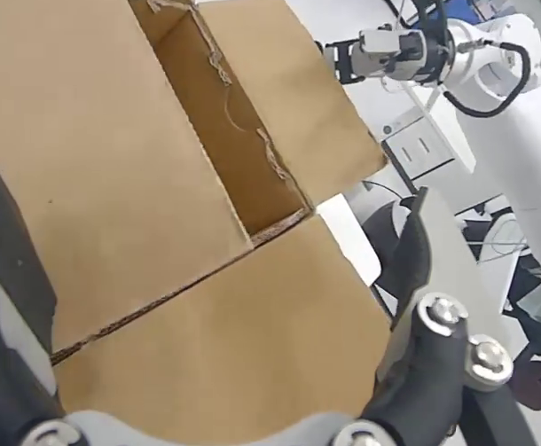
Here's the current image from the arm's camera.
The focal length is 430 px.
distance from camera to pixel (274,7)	0.45 metres
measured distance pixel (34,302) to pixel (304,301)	0.23 metres
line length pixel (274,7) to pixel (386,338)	0.35 metres
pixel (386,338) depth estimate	0.37 metres
